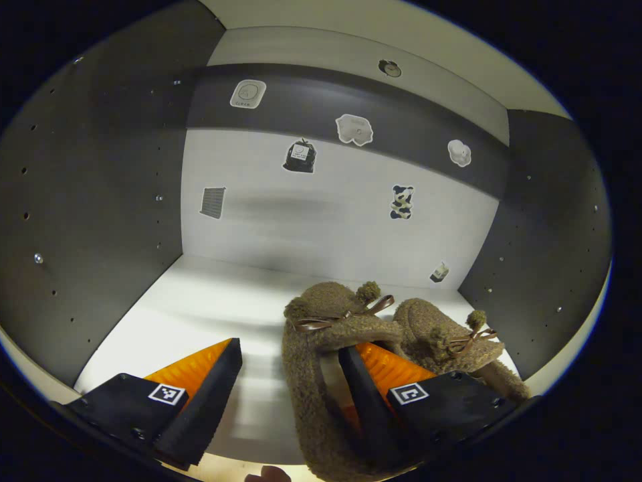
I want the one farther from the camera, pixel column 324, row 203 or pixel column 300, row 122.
pixel column 324, row 203
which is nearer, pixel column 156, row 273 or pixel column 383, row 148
pixel column 156, row 273
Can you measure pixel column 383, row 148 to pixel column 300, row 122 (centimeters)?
~12.4 cm
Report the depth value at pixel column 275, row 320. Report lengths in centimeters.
~24.4 cm
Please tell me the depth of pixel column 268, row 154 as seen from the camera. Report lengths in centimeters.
~26.8 cm
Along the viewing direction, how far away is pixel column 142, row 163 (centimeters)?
~15.3 cm
